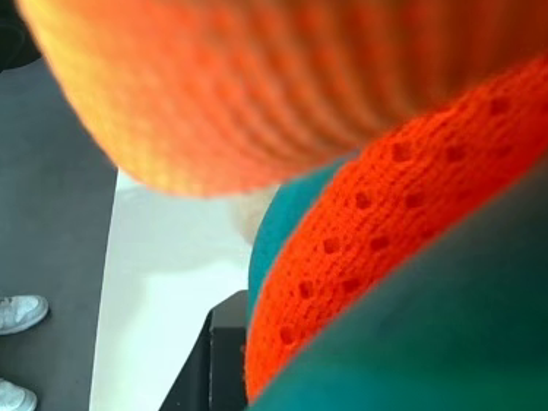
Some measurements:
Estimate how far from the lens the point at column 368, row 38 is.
7.3cm

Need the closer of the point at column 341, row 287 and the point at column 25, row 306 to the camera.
the point at column 341, row 287

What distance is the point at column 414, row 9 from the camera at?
7.3cm

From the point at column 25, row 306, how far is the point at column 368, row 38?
121.4cm

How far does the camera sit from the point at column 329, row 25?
7.2cm

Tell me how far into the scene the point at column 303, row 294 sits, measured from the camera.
6.9cm

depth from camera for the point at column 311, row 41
6.9cm

